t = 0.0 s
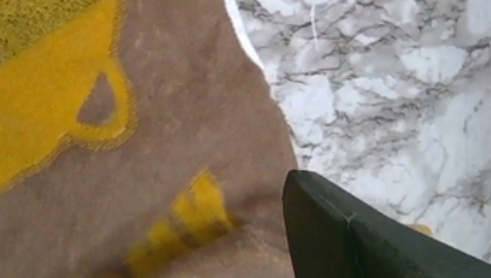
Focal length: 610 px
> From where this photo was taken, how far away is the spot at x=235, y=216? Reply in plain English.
Approximately 12.8 inches.
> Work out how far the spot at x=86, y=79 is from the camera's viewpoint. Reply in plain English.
I'd say 9.9 inches.
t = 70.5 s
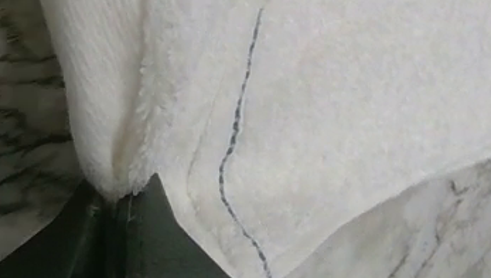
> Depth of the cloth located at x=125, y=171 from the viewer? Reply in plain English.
5.4 inches or so.
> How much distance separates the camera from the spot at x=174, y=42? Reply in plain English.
Somewhere near 5.5 inches.
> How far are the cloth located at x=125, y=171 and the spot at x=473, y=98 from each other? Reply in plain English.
Just about 8.5 inches.
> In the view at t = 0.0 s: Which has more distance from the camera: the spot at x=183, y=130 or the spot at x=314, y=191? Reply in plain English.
The spot at x=183, y=130.
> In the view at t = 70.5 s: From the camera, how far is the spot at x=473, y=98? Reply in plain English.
Approximately 12.0 inches.
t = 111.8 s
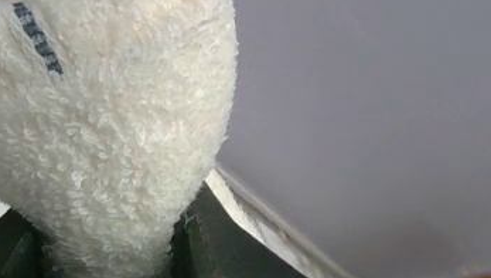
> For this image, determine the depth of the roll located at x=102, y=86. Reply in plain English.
3.7 inches, roughly.
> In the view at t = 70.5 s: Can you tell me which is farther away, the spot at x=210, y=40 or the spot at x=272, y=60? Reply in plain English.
The spot at x=272, y=60 is more distant.
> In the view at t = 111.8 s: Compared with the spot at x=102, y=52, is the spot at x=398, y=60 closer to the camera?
No
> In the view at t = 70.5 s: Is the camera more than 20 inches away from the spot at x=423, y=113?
No
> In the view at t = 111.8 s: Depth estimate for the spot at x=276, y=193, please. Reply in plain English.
Roughly 32.7 inches.
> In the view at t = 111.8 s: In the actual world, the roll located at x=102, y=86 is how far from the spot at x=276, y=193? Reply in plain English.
Just about 29.2 inches.
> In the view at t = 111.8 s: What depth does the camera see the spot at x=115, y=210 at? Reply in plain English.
Roughly 3.9 inches from the viewpoint.
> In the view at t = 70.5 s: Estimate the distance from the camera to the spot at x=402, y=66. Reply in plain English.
9.7 inches or so.
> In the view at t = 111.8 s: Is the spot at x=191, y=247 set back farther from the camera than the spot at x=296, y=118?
No
